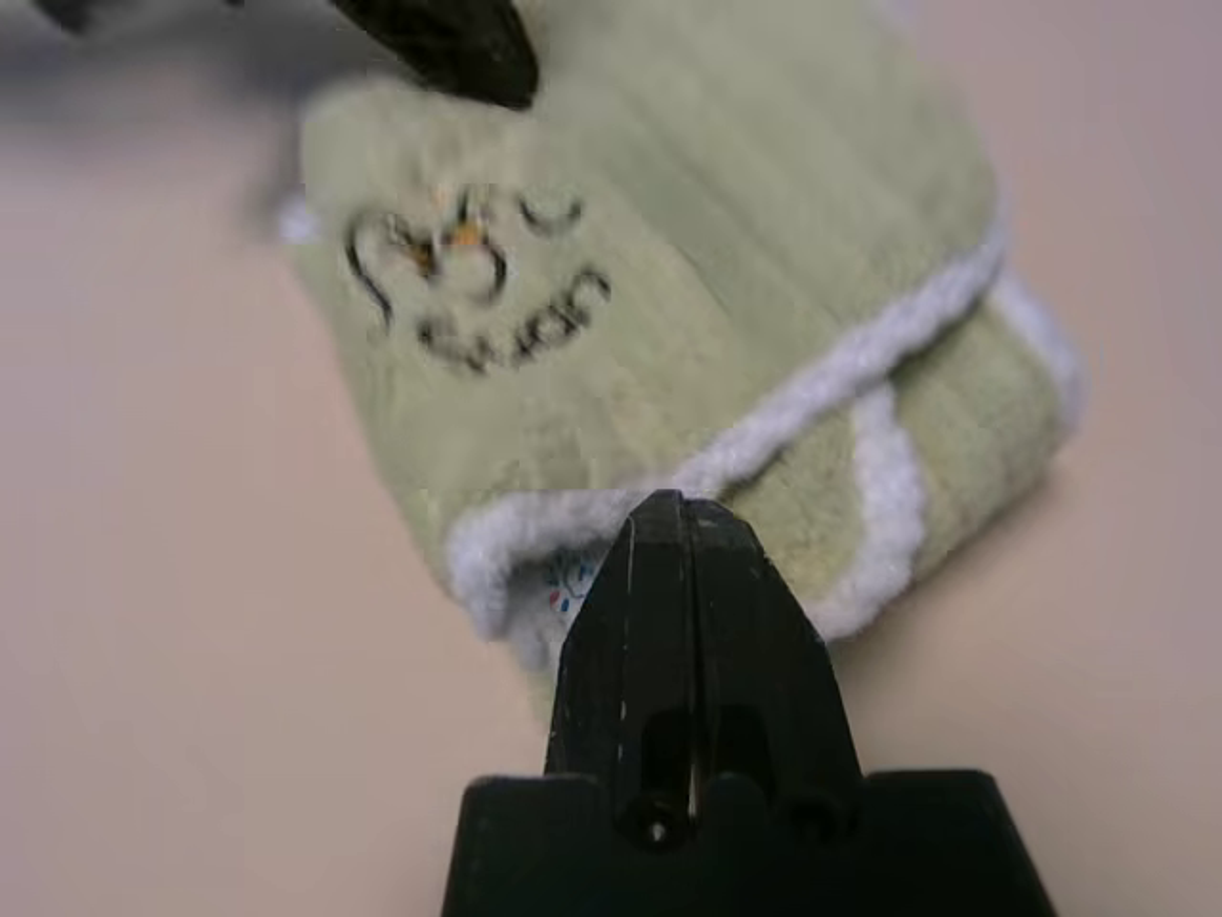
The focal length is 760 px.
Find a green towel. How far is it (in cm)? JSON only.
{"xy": [707, 276], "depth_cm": 13.9}
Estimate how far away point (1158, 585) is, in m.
0.156
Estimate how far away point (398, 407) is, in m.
0.134
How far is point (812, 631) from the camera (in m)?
0.088
